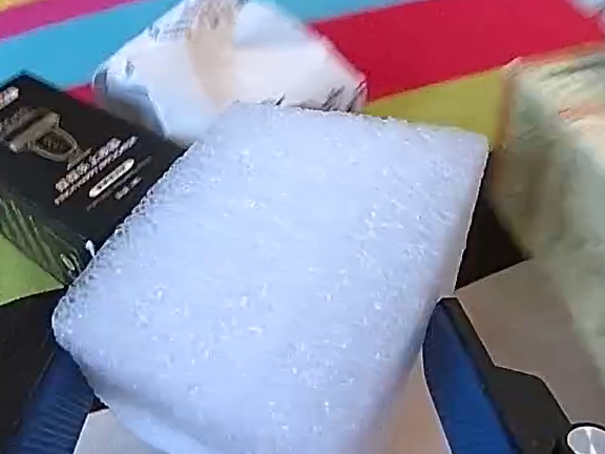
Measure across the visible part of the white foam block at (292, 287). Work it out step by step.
Actual size ≈ 5.4 cm
Edges: (131, 216), (419, 343)
Size in pixels = √((419 - 131)² + (343 - 216)²) = 315 px
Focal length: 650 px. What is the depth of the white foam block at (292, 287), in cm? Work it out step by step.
Distance = focal length · actual size / size in pixels = 650 · 5.4 / 315 = 11.1 cm
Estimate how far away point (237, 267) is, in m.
0.105
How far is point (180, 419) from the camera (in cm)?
9.3
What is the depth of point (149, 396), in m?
0.094
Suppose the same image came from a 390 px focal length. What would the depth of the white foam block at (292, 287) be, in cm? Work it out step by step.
Distance = focal length · actual size / size in pixels = 390 · 5.4 / 315 = 6.7 cm
